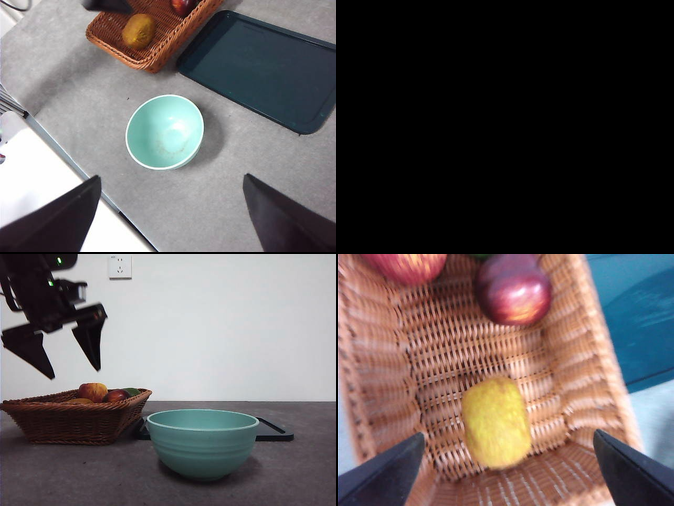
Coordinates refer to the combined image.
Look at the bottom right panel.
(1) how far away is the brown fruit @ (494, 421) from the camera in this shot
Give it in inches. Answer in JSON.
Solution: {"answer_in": 6.8}
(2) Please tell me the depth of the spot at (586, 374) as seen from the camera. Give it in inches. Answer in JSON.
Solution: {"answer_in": 8.0}
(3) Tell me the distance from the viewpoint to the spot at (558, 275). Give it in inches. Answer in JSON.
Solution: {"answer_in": 8.2}
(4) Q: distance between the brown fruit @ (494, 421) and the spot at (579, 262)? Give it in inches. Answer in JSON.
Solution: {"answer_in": 5.8}
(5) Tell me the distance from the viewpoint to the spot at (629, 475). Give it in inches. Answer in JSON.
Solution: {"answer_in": 3.6}
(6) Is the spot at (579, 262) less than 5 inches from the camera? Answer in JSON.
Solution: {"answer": false}
